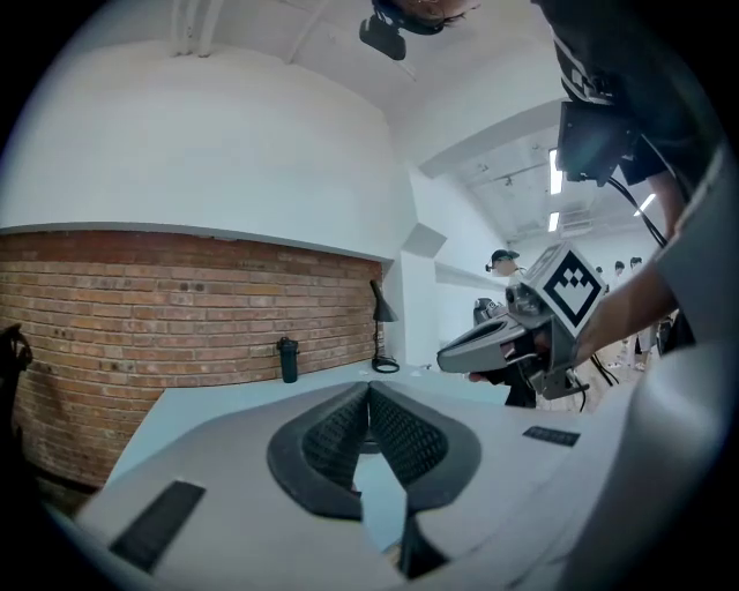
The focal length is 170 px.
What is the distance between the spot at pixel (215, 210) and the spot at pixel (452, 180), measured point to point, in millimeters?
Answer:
2631 mm
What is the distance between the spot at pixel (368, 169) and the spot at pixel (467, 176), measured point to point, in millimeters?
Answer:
2095 mm
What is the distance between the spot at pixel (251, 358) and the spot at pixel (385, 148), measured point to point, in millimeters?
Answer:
1727 mm
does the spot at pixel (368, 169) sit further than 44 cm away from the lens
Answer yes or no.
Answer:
Yes
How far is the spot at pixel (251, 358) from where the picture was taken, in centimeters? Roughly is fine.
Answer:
68 cm
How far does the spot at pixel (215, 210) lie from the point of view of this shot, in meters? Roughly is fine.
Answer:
0.52 m
